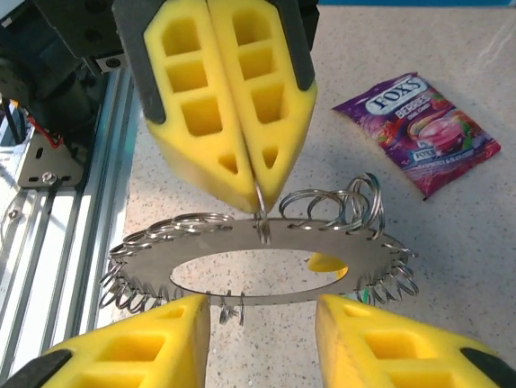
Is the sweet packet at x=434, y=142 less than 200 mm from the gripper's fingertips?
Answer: No.
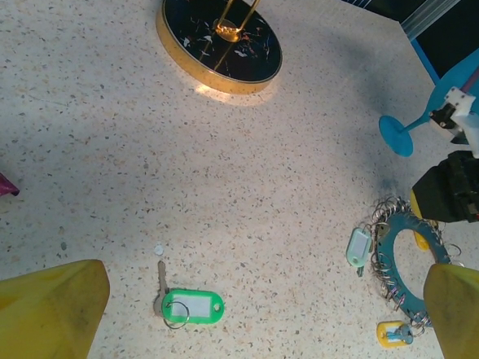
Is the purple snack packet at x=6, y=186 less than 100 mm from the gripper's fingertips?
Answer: No.
